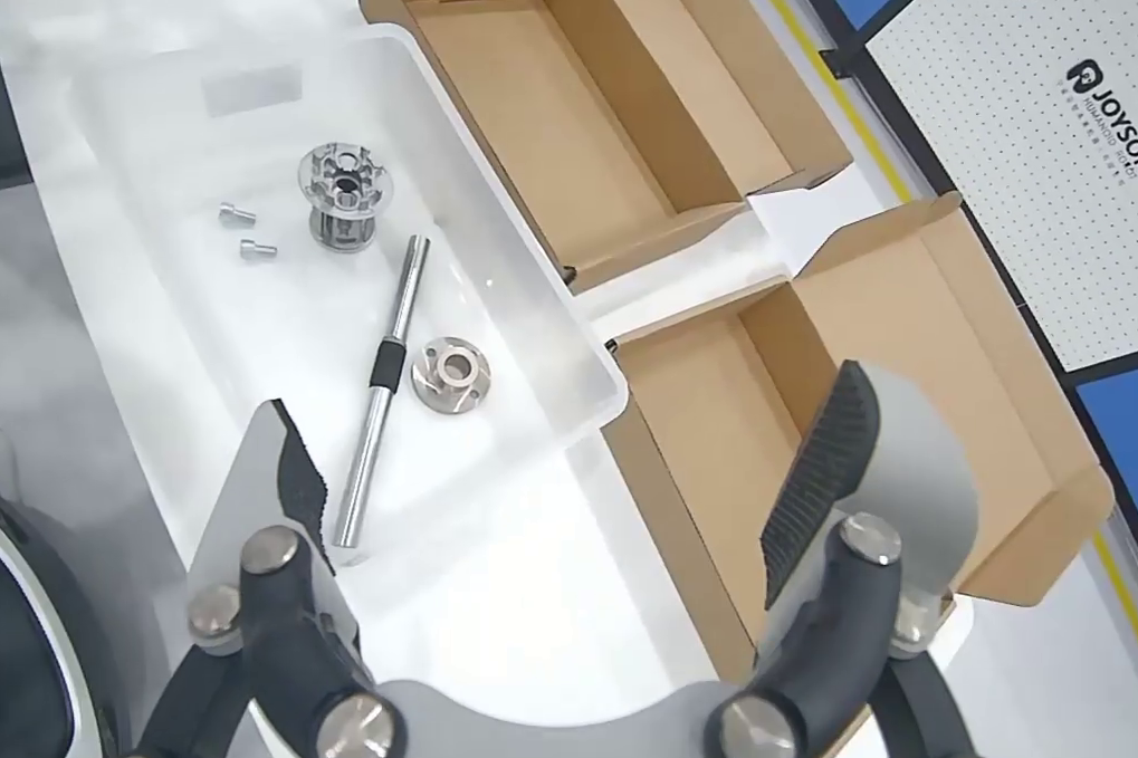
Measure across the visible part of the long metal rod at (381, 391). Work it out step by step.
Real size ≈ 21.8 cm
Opposite edges: (339, 559), (421, 236)
Size in the image = √((421 − 339)² + (559 − 236)²) = 333 px
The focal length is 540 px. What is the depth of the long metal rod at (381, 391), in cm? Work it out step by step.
Distance = focal length × real size ÷ size in the image = 540 × 21.8 ÷ 333 = 35.4 cm
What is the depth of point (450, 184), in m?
0.384
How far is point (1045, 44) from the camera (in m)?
1.358
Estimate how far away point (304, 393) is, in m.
0.334
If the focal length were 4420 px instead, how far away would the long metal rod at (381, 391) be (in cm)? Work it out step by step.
Distance = focal length × real size ÷ size in the image = 4420 × 21.8 ÷ 333 = 289.4 cm
